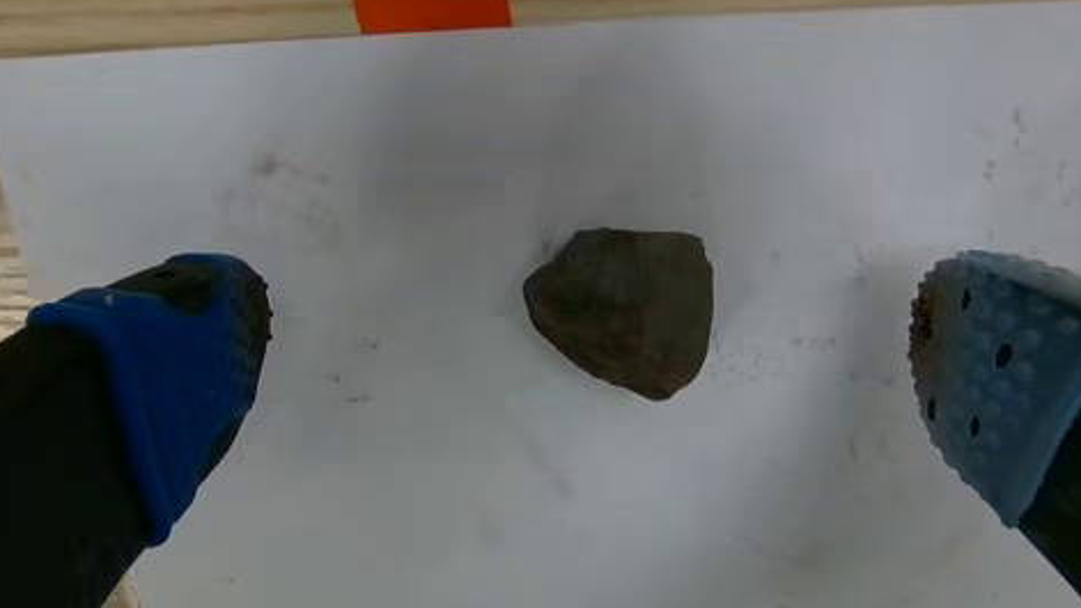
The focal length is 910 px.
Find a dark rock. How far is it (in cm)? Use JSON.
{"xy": [625, 297], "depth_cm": 11.7}
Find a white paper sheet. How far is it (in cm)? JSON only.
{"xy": [476, 588], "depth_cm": 16.1}
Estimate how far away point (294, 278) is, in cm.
13.6
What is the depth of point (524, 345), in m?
0.138
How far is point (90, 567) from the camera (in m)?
0.085
